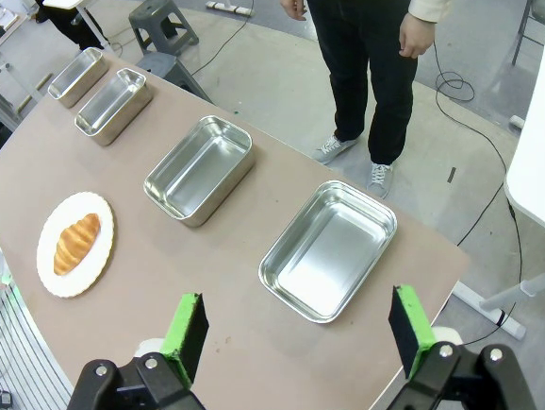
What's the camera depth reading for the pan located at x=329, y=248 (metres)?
Around 0.505 meters
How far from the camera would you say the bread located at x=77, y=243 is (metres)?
Around 0.571 meters
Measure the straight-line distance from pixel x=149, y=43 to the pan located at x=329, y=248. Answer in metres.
Around 2.414 meters
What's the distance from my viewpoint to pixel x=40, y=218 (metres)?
Around 0.673 meters
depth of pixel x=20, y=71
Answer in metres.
Around 2.915 meters
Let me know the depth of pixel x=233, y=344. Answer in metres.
Around 0.472 meters
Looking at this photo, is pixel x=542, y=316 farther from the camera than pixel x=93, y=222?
Yes
